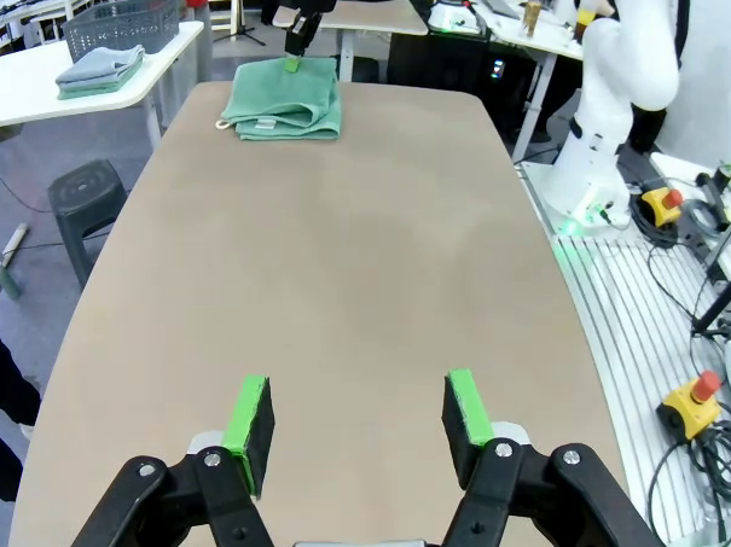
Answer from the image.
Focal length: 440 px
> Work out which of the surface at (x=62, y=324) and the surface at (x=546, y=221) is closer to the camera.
surface at (x=546, y=221)
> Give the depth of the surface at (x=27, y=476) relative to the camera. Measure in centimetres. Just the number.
29.8
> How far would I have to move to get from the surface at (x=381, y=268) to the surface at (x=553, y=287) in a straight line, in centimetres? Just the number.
22.1
